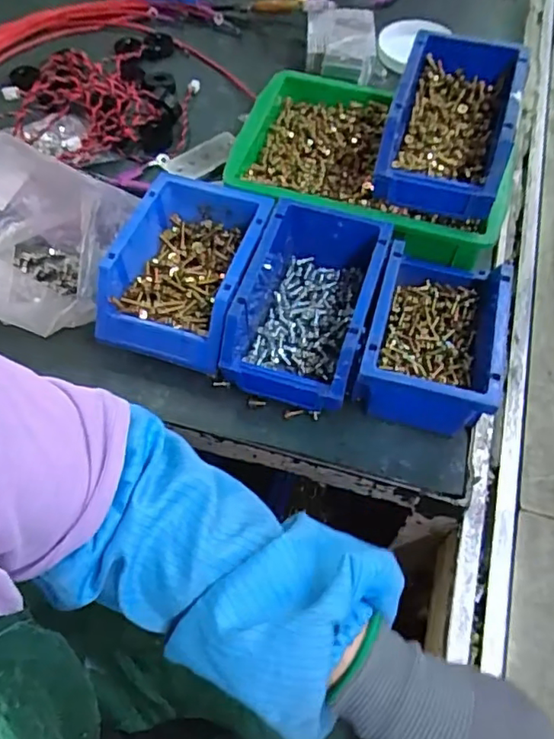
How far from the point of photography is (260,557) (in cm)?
29.4

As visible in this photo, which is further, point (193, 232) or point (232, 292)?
point (193, 232)

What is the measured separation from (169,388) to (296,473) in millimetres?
129

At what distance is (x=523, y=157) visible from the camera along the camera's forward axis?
28.46 inches

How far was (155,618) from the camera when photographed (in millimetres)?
314

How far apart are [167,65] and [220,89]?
3.59 inches

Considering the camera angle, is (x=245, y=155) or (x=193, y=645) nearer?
(x=193, y=645)

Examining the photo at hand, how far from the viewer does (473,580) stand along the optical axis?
1.370ft

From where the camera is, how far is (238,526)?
0.311 metres

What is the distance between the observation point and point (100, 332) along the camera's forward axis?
48.1 centimetres

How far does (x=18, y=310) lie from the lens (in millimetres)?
489

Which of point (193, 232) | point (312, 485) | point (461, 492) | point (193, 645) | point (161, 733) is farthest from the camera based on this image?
point (193, 232)

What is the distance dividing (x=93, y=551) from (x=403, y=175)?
14.90 inches

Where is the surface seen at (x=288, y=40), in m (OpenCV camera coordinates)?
(0.016, -0.440, 0.795)

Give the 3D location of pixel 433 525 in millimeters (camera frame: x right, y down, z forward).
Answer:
(132, 132, 466)

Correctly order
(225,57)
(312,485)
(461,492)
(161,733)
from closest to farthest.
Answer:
(161,733) < (461,492) < (312,485) < (225,57)

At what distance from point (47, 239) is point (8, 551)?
374 mm

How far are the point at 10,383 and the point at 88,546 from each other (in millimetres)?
94

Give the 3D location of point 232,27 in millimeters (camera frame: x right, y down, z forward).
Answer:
(-59, -458, 801)

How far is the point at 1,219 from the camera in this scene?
50.7cm

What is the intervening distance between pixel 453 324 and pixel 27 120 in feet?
1.701

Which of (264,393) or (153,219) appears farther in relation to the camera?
(153,219)

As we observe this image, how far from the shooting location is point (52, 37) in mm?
759
